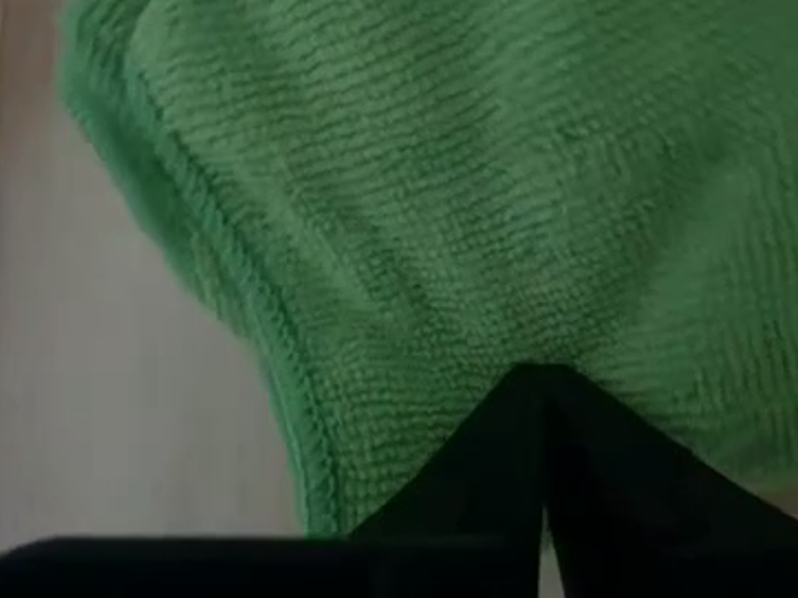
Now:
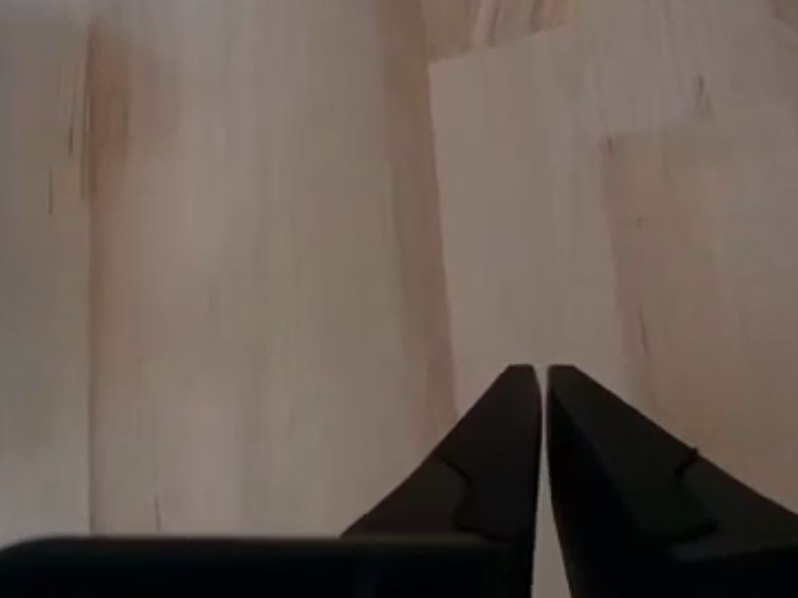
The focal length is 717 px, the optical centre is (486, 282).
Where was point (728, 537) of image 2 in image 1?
on the gripper
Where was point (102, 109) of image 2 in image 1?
[19, 22]
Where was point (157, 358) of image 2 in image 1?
[66, 388]
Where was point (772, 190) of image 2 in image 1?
out of view
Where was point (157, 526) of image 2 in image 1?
out of view
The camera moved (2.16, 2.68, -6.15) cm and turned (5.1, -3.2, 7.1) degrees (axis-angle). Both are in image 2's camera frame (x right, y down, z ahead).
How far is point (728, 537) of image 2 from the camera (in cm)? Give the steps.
Match in image 1: it moves with the camera, so can't triangulate
Estimated depth: about 5.9 cm
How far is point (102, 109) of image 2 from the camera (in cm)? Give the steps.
Match in image 1: (19, 22)
Lens distortion: small
Corrected for the turn = (19, 22) rotated by (-5.1, 3.2, -7.1) degrees = (61, 153)
Parallax in y = 153 - 109 = 44 px
Pixels from centre = 153 - 282 = -129 px
Depth = (focal length * move down - pixels from centre * move ahead) / parallax = (717 * 2.68 - (-129) * (-6.15)) / 44 = (1921.56 - 793.35) / 44 = 1128.21 / 44 = 25.6 cm
